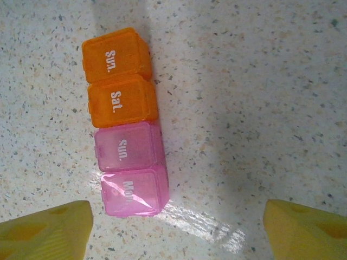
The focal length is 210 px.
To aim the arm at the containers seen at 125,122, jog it 32 mm left and 20 mm up.
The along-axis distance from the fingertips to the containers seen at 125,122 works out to 51 mm.
